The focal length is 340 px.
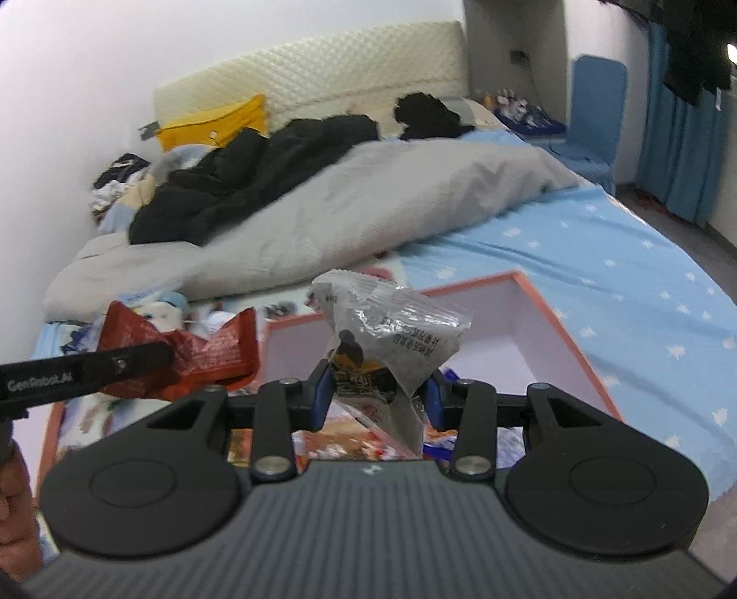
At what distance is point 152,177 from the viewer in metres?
1.237

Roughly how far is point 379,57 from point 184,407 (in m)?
1.964

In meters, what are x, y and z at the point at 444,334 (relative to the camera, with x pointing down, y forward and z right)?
(0.016, 0.113, 0.024)

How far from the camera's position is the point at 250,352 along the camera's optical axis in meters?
0.169

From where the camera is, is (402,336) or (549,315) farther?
(549,315)

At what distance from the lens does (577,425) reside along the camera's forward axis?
69 mm

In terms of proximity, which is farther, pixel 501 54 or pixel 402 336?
pixel 501 54

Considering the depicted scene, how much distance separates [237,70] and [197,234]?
135.9 cm

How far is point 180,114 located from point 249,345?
2.019 metres

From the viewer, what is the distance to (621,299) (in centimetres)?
47.7

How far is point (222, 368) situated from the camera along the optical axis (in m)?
0.164

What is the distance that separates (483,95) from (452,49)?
33.6 cm

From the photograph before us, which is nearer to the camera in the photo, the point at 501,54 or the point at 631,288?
the point at 631,288

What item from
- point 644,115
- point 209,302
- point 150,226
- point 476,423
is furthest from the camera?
point 644,115

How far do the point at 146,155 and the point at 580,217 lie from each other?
232.5 centimetres

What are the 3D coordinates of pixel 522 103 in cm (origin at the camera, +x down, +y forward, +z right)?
(-109.4, 170.8, 89.1)

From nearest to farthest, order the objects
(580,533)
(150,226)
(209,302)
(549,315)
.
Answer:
(580,533) → (549,315) → (209,302) → (150,226)

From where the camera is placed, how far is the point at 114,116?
4.970ft

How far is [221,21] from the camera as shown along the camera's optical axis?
1350 mm

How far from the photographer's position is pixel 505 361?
17.72 inches

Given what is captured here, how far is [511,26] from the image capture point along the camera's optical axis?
148.3cm

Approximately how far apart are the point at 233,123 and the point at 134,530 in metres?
1.889

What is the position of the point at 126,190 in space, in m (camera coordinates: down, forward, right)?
(-0.520, 1.472, -1.361)
